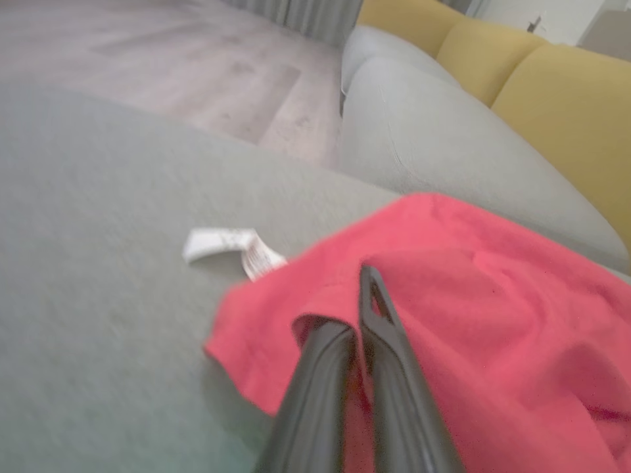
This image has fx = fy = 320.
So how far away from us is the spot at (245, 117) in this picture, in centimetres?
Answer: That's 126.2 cm.
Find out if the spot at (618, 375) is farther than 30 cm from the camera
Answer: No
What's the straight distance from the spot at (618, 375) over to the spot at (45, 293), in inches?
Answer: Somewhere around 10.9 in.
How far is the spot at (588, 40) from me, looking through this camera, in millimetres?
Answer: Roughly 1293 mm from the viewpoint.
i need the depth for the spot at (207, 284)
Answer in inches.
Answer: 6.4 in, roughly.
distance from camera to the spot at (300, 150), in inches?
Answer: It's about 47.1 in away.
